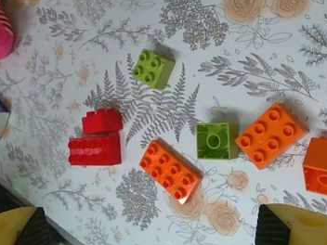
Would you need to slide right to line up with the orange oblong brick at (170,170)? yes
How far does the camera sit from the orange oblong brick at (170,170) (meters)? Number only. 0.349
